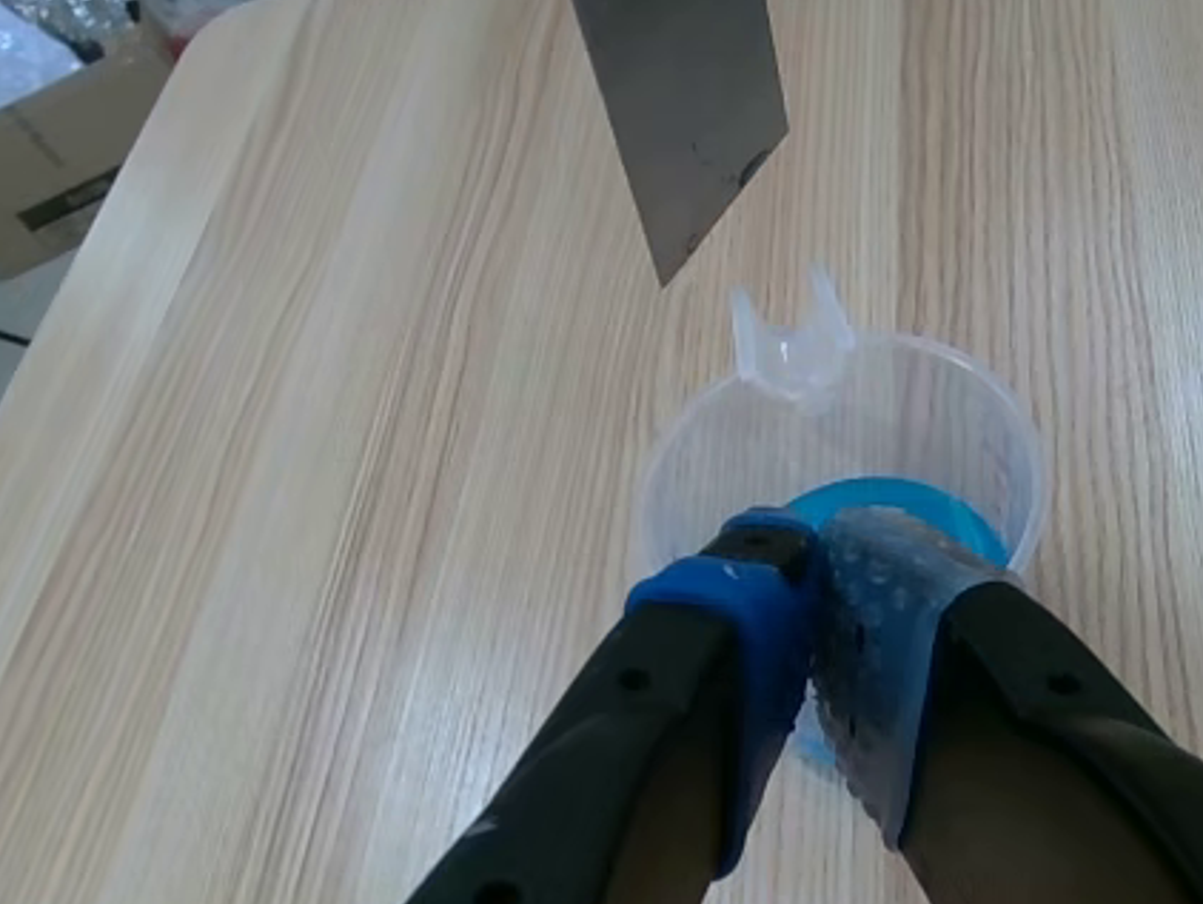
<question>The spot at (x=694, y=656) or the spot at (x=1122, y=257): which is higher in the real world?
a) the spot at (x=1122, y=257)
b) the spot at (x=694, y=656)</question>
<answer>b</answer>
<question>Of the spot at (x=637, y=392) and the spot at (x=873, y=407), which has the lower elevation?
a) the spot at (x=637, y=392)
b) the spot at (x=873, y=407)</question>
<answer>a</answer>
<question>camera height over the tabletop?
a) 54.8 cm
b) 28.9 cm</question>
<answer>b</answer>
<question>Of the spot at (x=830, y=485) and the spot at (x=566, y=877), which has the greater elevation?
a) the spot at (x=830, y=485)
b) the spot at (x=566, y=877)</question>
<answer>b</answer>
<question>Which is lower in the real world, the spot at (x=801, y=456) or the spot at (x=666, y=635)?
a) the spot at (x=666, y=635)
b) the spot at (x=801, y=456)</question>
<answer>b</answer>
